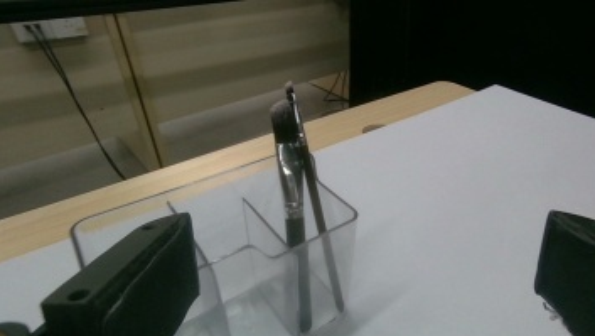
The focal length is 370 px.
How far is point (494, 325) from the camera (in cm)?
24.7
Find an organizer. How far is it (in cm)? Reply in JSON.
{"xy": [238, 331], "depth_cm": 18.4}
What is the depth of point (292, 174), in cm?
21.7
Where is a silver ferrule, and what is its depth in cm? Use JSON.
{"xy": [287, 154], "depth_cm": 21.5}
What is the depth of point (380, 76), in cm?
144.5
